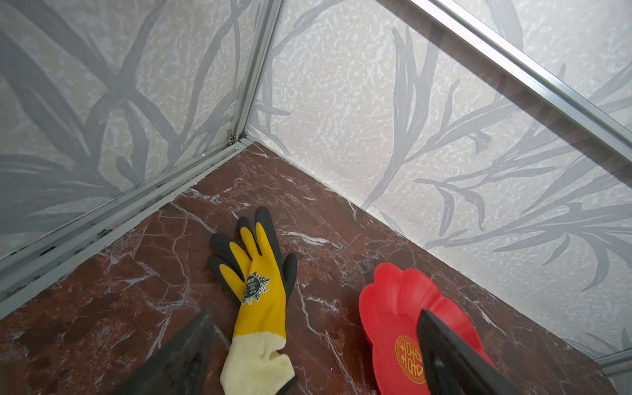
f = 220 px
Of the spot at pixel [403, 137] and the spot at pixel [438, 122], the spot at pixel [438, 122] is higher.
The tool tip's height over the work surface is 20 centimetres.
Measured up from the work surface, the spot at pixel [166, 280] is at 0 centimetres.
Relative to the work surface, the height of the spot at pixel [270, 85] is 12 centimetres.
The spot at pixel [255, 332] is 4 centimetres above the work surface.
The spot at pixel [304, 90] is 15 centimetres above the work surface.
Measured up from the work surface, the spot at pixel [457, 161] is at 21 centimetres.
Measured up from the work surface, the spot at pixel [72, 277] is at 0 centimetres.
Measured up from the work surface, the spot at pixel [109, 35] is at 17 centimetres.
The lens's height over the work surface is 29 centimetres.
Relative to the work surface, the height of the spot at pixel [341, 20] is 30 centimetres.
